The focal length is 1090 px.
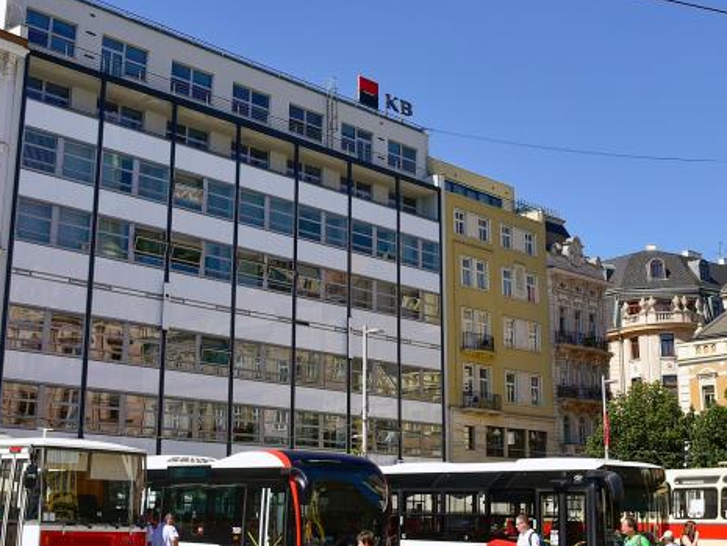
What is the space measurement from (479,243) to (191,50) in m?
20.2

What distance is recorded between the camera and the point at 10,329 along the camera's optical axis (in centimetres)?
3966

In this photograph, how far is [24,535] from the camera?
1851 centimetres

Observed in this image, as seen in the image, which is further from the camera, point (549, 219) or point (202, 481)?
point (549, 219)

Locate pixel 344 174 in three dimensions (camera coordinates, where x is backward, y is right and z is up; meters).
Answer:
(-55.09, -0.97, 5.00)

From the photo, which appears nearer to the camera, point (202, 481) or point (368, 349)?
point (202, 481)

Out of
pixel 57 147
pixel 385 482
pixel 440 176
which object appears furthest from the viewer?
pixel 440 176

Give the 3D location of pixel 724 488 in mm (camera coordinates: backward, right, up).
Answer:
(-30032, 9823, -5867)

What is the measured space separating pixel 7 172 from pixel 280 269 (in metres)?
14.1

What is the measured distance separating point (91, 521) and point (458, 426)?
39158 millimetres

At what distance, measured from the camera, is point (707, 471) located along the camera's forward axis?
30675 millimetres

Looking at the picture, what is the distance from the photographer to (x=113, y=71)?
151 feet

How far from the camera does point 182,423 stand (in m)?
44.8

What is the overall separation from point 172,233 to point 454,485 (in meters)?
22.1

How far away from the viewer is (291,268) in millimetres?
50821

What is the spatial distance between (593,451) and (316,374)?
703 inches

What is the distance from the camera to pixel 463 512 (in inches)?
1087

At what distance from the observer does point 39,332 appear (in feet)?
133

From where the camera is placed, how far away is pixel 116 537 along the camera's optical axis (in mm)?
19546

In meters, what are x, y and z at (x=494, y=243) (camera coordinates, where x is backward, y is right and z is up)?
(-62.27, 7.46, 1.71)

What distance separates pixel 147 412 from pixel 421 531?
711 inches

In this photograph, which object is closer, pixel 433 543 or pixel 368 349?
pixel 433 543

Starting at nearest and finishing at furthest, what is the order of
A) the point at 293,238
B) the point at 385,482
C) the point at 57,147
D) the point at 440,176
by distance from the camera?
the point at 385,482 → the point at 57,147 → the point at 293,238 → the point at 440,176
